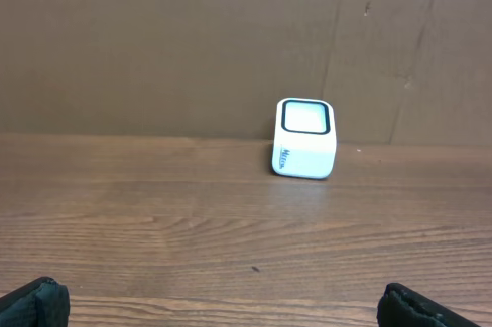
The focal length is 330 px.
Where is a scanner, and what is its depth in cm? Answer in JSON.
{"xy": [305, 138], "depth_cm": 48.0}
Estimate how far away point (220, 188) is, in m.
0.469
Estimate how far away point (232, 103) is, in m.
0.612
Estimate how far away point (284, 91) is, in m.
0.590
